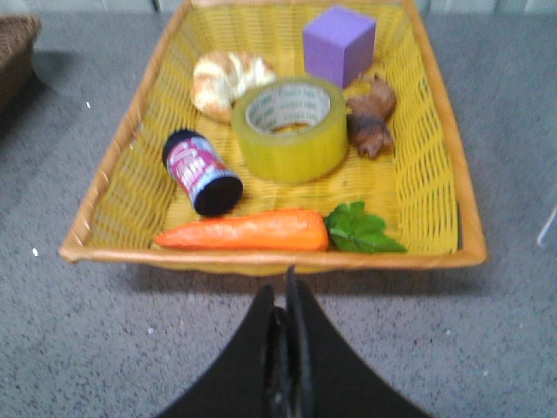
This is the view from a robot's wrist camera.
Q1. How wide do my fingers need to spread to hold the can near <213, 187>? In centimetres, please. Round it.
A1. I'd estimate 4 cm.

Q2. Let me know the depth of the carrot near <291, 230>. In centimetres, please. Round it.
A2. About 33 cm from the camera.

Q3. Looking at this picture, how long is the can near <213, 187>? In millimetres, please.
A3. I'd put the can near <213, 187> at 87 mm.

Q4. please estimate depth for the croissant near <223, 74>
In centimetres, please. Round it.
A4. 46 cm from the camera.

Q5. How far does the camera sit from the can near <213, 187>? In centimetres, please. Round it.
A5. Around 36 cm.

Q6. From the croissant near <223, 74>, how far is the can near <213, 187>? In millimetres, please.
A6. It's about 164 mm.

